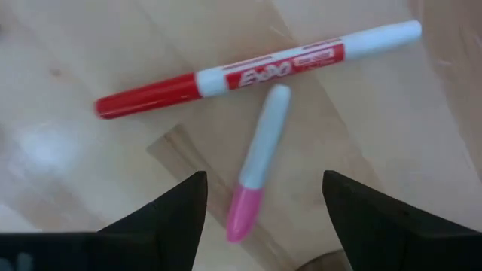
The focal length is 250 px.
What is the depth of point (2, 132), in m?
0.12
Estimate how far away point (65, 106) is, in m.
0.12
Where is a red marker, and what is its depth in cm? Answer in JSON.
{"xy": [227, 78], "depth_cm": 9.9}
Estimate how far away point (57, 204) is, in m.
0.14
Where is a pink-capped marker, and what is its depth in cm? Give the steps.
Position in the image: (260, 161)
Edge pixels: (245, 159), (269, 166)
Apparent size = √((269 - 245)² + (166 - 159)²) = 25 px
Actual size ≈ 1.3 cm
Depth = focal length · actual size / apparent size = 250 · 1.3 / 25 = 13.0 cm
